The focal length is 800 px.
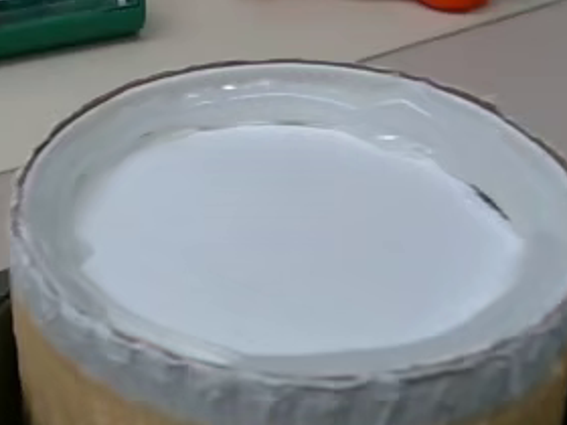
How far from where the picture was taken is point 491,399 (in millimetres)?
64

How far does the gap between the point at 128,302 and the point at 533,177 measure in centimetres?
4.4

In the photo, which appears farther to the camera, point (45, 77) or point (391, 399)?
point (45, 77)

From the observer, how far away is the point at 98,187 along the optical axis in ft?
0.273

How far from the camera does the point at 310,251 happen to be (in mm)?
77

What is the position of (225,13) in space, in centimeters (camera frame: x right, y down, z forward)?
(-2.3, -7.8, 31.3)

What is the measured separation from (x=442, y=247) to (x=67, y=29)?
233 mm

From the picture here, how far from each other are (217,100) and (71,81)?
18.5 cm

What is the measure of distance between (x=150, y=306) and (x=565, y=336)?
3.6 cm

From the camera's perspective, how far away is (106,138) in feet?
0.293

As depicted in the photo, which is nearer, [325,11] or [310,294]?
[310,294]

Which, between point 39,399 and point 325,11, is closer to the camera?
point 39,399

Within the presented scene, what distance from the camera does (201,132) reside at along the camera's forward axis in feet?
0.309

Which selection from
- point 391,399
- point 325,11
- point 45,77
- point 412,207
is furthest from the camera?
point 325,11

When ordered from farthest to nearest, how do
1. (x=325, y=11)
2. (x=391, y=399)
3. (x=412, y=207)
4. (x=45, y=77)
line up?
(x=325, y=11) > (x=45, y=77) > (x=412, y=207) > (x=391, y=399)

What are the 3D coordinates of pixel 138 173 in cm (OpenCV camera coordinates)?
(-1.6, -0.4, 8.7)

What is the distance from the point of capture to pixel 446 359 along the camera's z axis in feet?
0.202

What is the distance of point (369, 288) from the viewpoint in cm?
7.2

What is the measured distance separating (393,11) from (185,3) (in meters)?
0.083

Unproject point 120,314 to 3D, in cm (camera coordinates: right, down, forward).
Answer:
(-1.3, 0.8, 6.4)

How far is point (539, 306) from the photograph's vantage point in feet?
0.225

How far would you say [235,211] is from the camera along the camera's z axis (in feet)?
0.271
